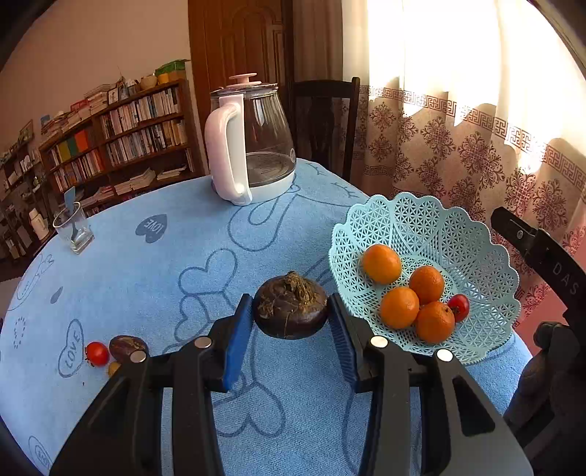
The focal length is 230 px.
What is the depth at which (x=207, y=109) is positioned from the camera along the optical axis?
4.994ft

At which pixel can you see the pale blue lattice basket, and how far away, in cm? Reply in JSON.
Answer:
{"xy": [421, 227], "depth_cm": 25.6}

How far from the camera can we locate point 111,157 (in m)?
1.357

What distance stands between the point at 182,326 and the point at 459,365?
22.2cm

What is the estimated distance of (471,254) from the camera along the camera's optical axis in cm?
21.2

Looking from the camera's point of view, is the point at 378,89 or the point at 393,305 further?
the point at 378,89

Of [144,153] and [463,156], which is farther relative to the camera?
[144,153]

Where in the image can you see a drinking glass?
(73, 227)

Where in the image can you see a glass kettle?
(253, 142)

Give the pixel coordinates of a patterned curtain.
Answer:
(476,146)

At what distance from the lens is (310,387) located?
15.2 cm

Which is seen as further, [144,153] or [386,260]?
[144,153]

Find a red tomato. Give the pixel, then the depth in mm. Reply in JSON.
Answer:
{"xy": [458, 306], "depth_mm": 164}

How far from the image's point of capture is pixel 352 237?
238 millimetres

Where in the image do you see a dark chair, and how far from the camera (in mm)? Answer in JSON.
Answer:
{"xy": [322, 121], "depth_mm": 1059}

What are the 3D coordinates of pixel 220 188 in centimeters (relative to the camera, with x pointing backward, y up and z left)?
(-28.5, 7.1, 9.4)

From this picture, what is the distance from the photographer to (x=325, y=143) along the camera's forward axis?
3.697 ft

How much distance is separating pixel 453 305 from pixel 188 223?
360 millimetres

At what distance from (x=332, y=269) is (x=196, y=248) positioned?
0.183 m

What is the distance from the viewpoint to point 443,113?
56.3cm

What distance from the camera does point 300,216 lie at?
0.320 metres

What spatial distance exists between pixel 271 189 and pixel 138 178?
5.749 ft

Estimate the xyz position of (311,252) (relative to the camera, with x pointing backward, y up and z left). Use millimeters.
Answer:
(-265, -14, -24)
